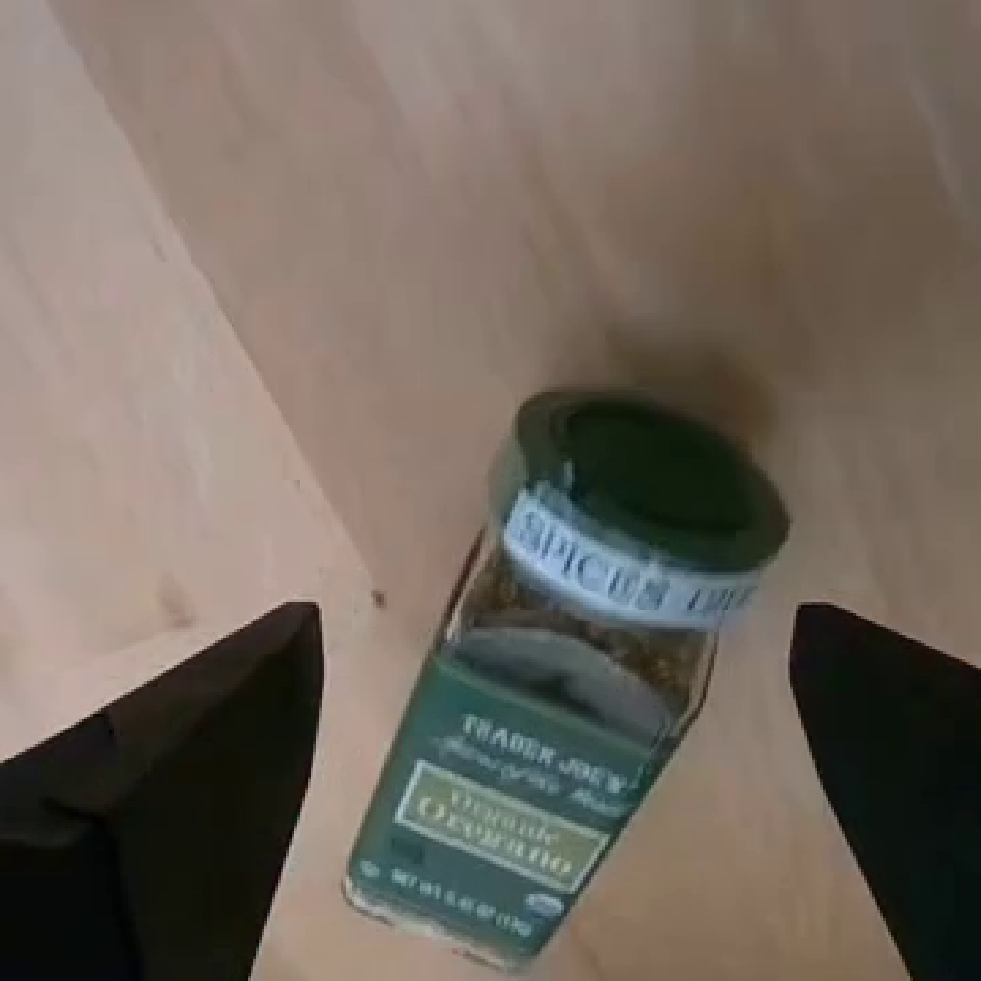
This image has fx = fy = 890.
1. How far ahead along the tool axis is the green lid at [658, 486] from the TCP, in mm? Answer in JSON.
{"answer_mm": 22}
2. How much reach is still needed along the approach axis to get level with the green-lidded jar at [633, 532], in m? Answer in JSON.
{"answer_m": 0.011}
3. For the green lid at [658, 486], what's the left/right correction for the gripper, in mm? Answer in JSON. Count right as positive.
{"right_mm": 15}
